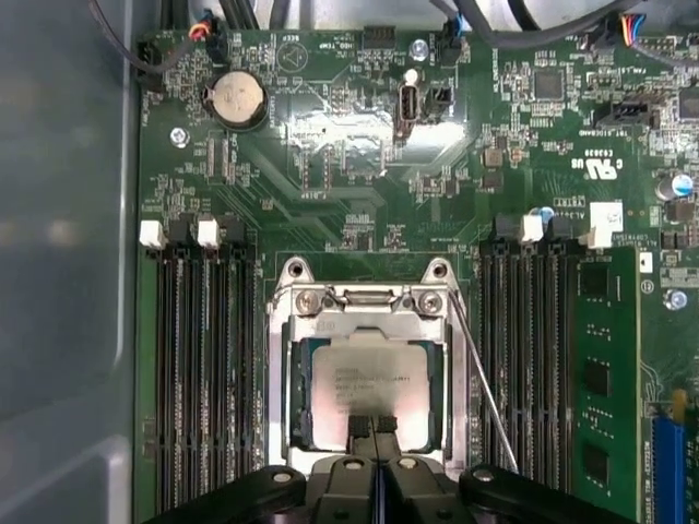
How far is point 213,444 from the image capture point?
165mm

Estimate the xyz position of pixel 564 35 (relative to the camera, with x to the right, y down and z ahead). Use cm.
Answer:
(8.3, -8.9, 16.4)

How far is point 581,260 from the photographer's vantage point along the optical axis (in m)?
0.158

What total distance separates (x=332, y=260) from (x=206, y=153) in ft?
0.213

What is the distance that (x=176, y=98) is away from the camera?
0.171 meters

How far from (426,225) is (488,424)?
8.0cm

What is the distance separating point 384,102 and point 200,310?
4.28 inches

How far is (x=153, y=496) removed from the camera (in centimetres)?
16.4

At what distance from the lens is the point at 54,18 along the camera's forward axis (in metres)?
0.125

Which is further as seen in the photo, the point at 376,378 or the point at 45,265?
the point at 376,378

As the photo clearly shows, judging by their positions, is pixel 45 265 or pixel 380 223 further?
pixel 380 223

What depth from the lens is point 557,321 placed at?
16.4 cm

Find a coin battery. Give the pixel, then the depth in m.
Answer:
[237, 100], 0.165 m

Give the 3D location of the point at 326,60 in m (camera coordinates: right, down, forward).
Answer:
(-0.008, -0.082, 0.172)

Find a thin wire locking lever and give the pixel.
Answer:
[484,384]

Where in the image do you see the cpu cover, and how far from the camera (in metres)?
[366, 325], 0.161 metres

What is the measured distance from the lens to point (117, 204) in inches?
6.31

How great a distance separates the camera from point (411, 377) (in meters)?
0.160

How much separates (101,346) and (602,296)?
174mm
